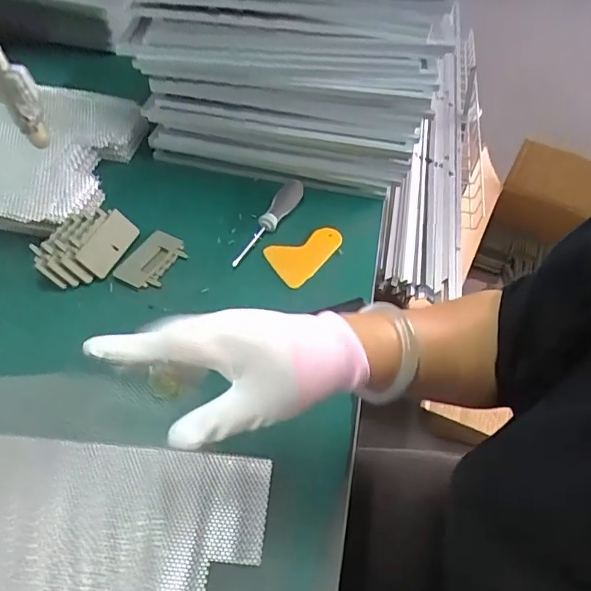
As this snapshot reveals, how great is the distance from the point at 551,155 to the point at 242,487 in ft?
3.533

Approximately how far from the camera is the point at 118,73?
2.882 ft

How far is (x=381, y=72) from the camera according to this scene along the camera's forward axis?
0.568m

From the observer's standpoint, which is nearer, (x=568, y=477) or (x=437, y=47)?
(x=568, y=477)

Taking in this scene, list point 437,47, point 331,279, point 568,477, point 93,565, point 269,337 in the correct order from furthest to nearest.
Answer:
point 331,279 → point 437,47 → point 93,565 → point 269,337 → point 568,477

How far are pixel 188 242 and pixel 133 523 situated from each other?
0.328 meters

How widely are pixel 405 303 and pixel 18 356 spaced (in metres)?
0.564

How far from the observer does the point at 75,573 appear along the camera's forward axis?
16.07 inches

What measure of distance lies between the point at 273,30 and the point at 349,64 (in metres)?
0.092

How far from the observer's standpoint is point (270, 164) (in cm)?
68.5

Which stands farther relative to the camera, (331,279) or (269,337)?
(331,279)

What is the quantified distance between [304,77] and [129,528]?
49.4cm

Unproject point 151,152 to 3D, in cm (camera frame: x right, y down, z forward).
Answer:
(-20.8, -20.6, 72.6)

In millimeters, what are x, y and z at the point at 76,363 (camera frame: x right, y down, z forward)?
(-235, 72, 541)

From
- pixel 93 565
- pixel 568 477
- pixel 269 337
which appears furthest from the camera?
pixel 93 565

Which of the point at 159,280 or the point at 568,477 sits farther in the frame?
the point at 159,280

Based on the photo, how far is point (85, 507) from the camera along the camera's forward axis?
0.439 meters

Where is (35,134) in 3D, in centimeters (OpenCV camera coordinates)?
(-13.2, -8.2, 25.7)

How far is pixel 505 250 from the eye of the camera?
129.9cm

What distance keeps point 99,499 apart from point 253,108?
0.464 m

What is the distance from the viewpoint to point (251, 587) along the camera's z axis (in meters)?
0.401

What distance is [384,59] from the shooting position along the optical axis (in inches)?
22.17

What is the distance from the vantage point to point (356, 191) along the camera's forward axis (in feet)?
2.235
